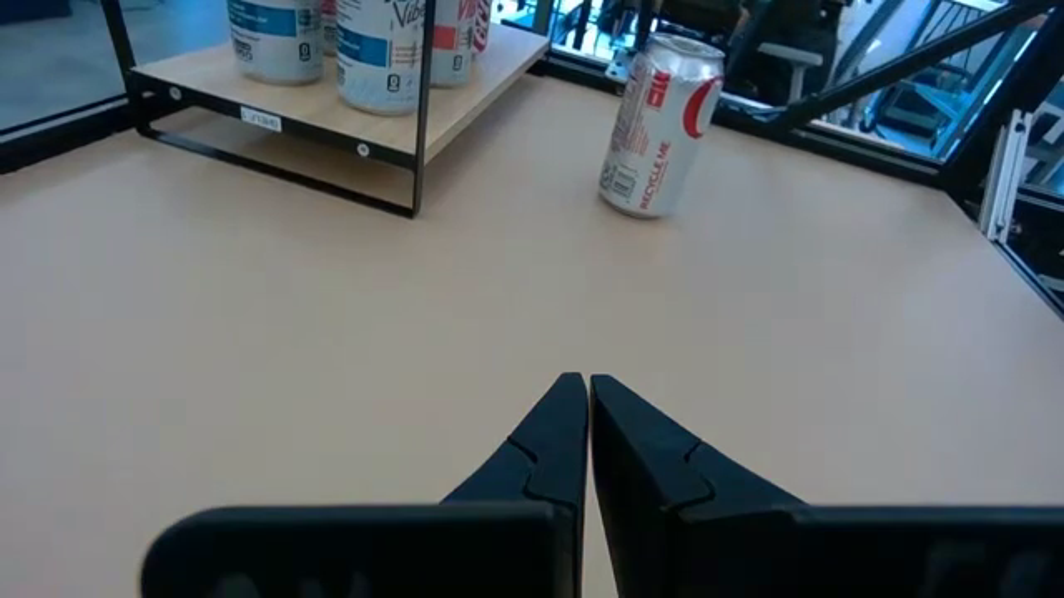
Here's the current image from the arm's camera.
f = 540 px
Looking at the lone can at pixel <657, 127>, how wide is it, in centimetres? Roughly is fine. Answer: Approximately 7 centimetres.
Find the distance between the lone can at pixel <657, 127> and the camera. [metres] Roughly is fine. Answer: Approximately 0.39 metres.
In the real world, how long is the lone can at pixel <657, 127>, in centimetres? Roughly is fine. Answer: Approximately 14 centimetres.
